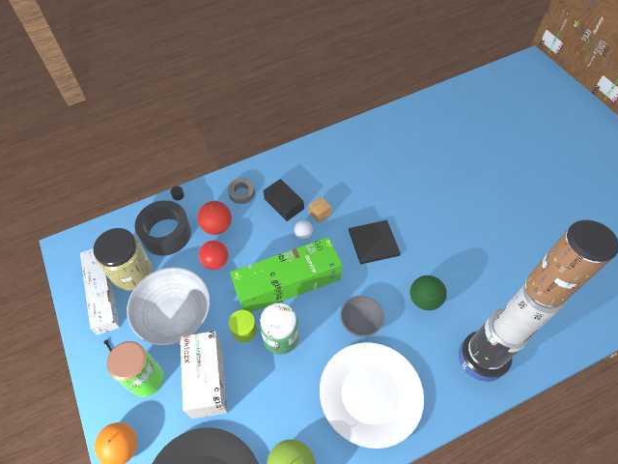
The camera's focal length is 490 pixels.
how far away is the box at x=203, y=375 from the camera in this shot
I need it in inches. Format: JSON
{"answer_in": 32.7}
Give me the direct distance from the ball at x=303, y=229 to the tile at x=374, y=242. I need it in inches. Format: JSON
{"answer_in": 5.9}
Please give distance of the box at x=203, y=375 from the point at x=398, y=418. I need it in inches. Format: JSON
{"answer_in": 13.5}
